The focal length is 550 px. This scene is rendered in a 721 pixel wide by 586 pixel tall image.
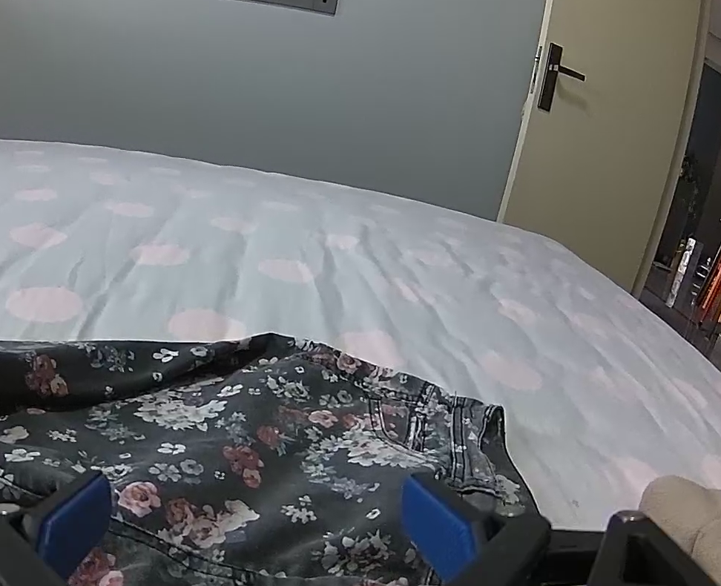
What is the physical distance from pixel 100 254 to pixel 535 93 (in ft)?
5.808

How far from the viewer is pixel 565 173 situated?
6.462 ft

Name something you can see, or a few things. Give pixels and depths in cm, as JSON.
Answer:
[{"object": "open door", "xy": [617, 70], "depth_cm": 186.7}, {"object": "polka-dot bed", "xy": [268, 248], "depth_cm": 66.6}]

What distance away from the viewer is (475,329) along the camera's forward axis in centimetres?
57.3

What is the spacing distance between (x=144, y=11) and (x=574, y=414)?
1922 millimetres

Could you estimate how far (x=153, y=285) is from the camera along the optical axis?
477 millimetres

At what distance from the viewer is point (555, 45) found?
1804mm

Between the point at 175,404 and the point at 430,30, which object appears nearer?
the point at 175,404

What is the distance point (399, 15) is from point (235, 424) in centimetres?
188.9

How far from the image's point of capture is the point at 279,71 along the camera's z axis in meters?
1.844

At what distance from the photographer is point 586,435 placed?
1.374ft

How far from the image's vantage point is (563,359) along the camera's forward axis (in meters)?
0.562

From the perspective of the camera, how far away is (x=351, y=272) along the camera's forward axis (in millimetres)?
644

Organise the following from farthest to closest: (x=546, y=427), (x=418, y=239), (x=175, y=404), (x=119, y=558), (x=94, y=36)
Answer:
1. (x=94, y=36)
2. (x=418, y=239)
3. (x=546, y=427)
4. (x=175, y=404)
5. (x=119, y=558)

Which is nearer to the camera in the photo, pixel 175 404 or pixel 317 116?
pixel 175 404

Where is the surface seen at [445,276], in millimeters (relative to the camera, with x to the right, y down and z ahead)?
(114, -23, 730)

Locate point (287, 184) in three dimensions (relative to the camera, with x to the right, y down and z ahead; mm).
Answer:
(-144, -222, 1100)

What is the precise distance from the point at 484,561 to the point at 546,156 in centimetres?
205.9
